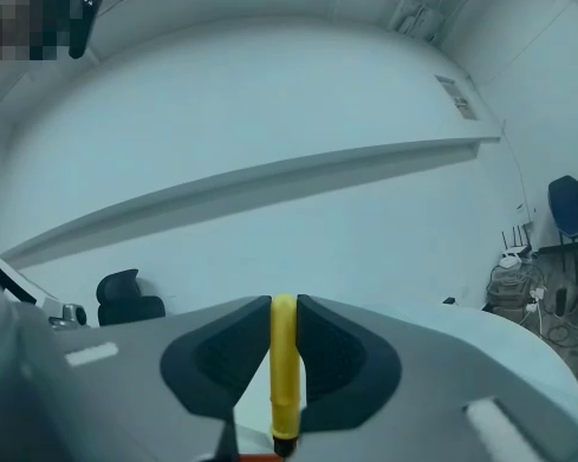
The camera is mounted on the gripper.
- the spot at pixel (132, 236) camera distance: 838 mm
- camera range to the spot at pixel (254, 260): 899 mm
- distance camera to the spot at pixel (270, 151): 805 mm
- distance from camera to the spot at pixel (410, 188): 1052 mm
